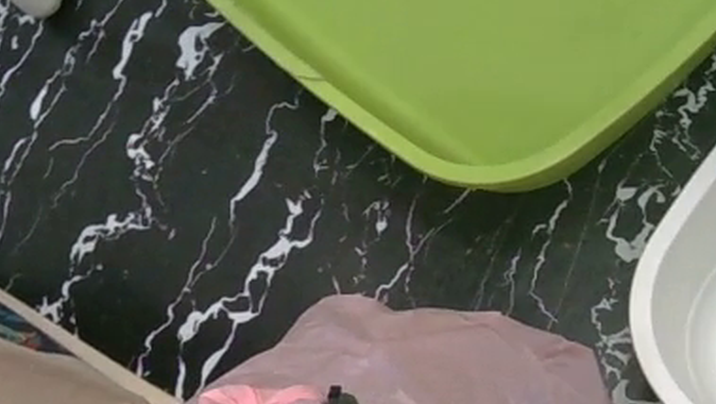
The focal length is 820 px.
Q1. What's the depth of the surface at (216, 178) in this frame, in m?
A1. 0.519

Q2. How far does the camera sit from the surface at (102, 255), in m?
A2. 0.530

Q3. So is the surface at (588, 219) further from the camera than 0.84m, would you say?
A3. Nope.

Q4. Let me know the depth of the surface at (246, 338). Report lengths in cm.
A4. 47.1

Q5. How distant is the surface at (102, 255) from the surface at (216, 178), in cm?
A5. 9.2

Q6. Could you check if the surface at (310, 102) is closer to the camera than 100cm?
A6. Yep.

